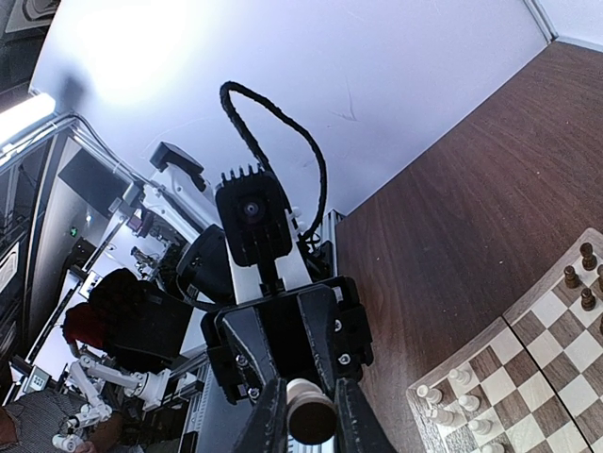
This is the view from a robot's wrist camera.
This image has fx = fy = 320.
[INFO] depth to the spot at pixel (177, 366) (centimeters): 100.5
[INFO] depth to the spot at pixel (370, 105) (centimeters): 66.5
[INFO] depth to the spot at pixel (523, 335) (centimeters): 25.9
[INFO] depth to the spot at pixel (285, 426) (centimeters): 7.9
